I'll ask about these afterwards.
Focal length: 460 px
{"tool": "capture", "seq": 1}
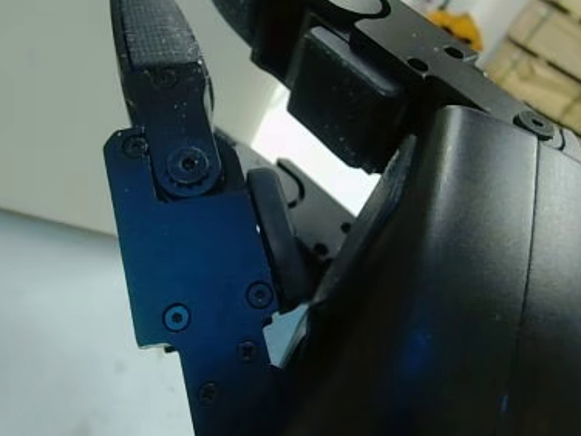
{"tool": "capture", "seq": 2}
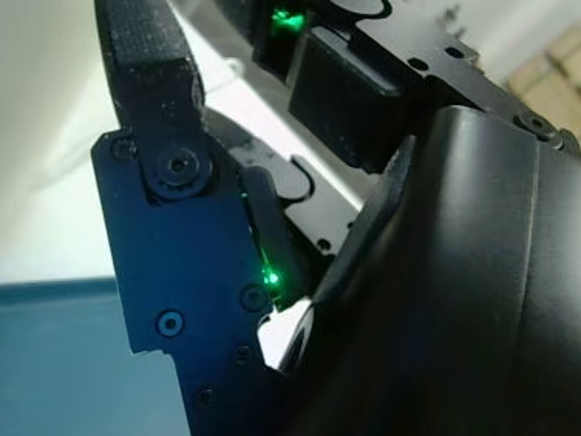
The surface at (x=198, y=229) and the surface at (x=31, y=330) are 23.5 cm apart.
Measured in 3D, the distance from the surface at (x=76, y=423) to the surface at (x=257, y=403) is 22.3 cm.
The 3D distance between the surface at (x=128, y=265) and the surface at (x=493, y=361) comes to 5.4 cm.
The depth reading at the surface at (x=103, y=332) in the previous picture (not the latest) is 25.9 cm.
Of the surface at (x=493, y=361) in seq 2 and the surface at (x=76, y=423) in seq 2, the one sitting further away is the surface at (x=76, y=423) in seq 2.
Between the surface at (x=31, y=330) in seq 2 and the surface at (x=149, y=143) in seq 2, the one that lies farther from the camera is the surface at (x=31, y=330) in seq 2.
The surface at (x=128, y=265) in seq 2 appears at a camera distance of 7.4 cm.
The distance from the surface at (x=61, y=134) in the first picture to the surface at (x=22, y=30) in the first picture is 5.9 cm.
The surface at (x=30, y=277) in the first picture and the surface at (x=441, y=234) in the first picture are 26.5 cm apart.
